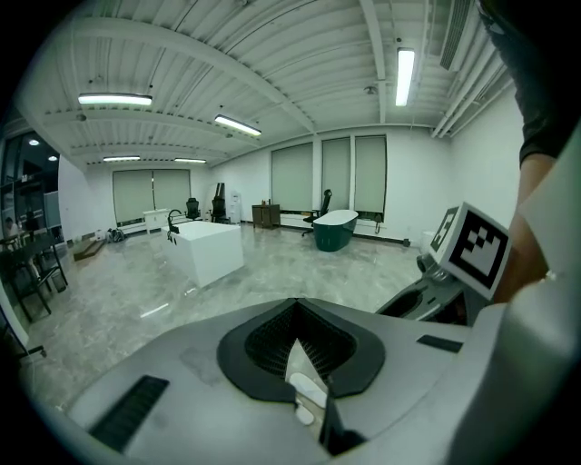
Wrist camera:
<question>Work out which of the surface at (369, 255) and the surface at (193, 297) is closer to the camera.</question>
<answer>The surface at (193, 297) sits closer.</answer>
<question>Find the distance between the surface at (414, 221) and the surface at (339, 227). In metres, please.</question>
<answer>Roughly 1.99 m.</answer>
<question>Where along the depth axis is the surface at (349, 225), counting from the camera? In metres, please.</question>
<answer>It's about 2.52 m away.</answer>
